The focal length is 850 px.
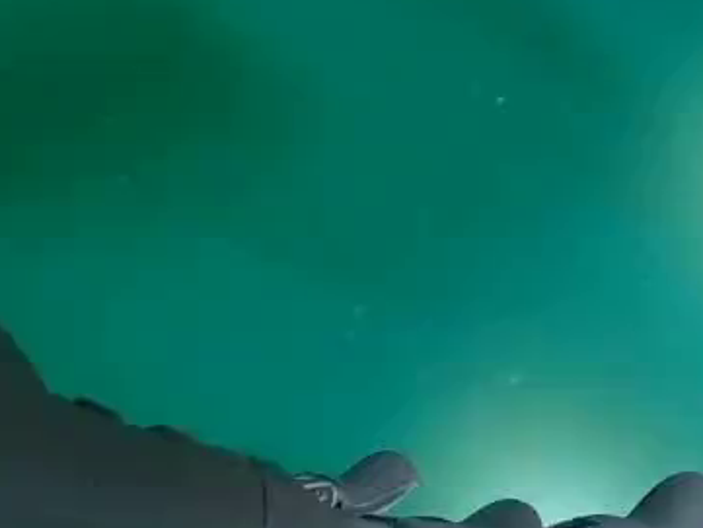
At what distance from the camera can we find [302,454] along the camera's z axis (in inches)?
10.79

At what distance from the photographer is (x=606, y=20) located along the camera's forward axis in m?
0.24

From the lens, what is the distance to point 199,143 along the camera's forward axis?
0.21 m

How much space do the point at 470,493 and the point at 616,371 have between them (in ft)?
0.25

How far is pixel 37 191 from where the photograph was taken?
20.1 cm

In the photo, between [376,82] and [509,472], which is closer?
[376,82]

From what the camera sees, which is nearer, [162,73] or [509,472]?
[162,73]

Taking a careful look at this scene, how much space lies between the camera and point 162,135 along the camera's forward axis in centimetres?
20.6

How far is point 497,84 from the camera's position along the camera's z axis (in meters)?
0.23

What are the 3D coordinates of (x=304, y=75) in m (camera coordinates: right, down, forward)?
(-0.010, -0.045, 0.212)

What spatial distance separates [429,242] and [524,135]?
4.2 cm

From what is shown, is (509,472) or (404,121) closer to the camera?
(404,121)

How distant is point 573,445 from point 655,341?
0.06m

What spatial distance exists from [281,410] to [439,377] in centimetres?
5.4

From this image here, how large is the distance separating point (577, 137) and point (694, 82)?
0.05 m

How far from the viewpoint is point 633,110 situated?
259 millimetres

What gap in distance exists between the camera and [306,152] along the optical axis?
0.727ft

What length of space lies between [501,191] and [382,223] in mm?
39

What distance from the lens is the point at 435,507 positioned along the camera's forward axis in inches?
12.54

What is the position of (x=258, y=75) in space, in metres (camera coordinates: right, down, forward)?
(-0.020, -0.044, 0.207)

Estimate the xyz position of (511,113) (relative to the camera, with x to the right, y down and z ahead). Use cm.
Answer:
(4.6, -4.3, 24.1)
